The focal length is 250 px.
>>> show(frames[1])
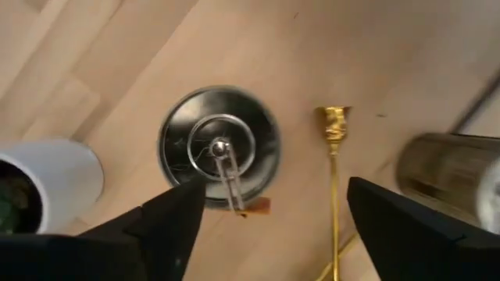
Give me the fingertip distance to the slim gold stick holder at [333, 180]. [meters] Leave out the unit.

0.156

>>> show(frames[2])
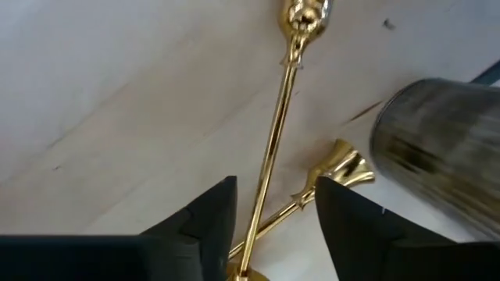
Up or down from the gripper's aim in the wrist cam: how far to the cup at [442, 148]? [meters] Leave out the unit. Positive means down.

-0.010

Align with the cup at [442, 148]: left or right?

right

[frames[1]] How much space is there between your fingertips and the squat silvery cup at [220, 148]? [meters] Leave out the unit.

0.054

